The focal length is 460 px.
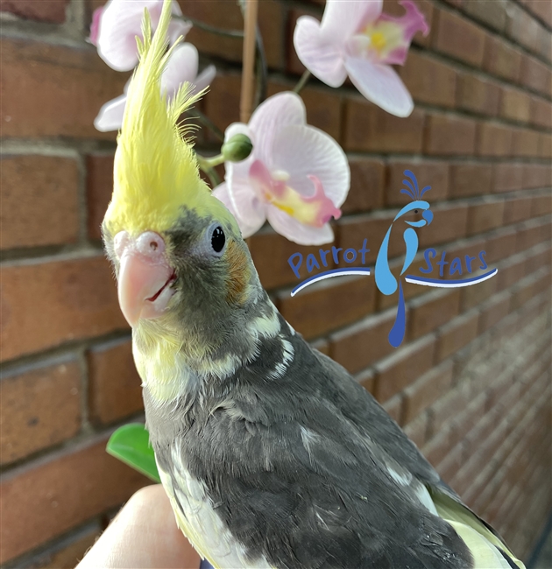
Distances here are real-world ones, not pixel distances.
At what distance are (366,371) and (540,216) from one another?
31.3 inches

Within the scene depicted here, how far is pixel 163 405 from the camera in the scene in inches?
14.3

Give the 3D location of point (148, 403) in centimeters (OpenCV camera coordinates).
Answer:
(-11, 10, 38)

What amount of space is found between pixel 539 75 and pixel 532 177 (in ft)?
0.76

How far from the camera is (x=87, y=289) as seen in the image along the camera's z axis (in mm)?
462

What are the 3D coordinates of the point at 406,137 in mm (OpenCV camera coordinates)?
(212, -237, 735)

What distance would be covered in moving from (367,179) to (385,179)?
0.17ft

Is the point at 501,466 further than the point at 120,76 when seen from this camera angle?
Yes

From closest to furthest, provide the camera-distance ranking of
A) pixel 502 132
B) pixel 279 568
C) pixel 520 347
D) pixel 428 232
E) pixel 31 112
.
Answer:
pixel 279 568 → pixel 31 112 → pixel 428 232 → pixel 502 132 → pixel 520 347

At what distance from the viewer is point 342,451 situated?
35 cm

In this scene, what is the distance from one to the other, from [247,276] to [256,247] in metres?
0.21

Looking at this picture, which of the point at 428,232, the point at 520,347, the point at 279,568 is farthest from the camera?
the point at 520,347

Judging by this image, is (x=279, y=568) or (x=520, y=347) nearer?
(x=279, y=568)

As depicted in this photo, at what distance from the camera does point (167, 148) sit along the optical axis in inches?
10.7

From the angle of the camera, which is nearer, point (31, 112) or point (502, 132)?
point (31, 112)

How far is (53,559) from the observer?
484mm

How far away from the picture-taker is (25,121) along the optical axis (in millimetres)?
400

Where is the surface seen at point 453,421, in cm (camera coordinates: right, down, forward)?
(42, 32, 107)

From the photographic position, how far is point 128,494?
0.54m

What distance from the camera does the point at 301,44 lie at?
366 mm

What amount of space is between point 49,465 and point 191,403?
22 centimetres

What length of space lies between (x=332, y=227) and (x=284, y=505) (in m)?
0.39

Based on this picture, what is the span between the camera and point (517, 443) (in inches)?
57.7
